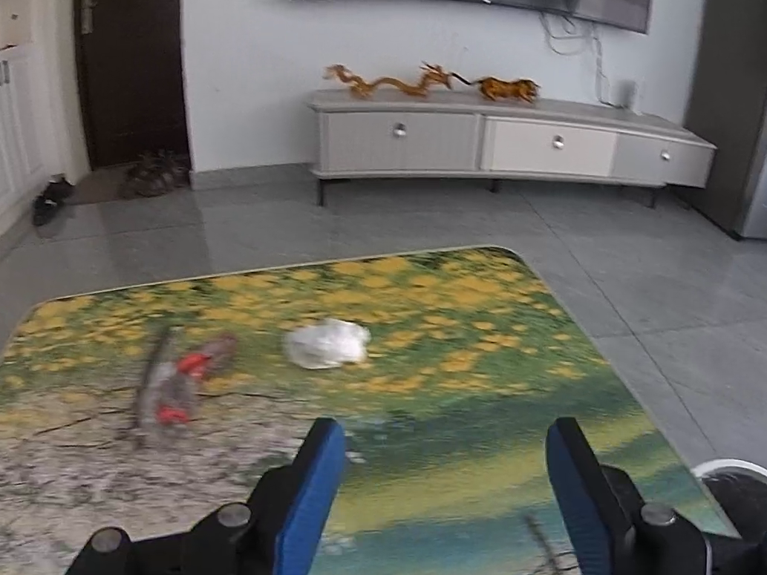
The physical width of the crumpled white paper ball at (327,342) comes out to 4 cm.
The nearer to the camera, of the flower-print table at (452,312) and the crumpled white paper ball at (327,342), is the crumpled white paper ball.
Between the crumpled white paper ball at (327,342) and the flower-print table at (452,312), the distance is 13 cm.
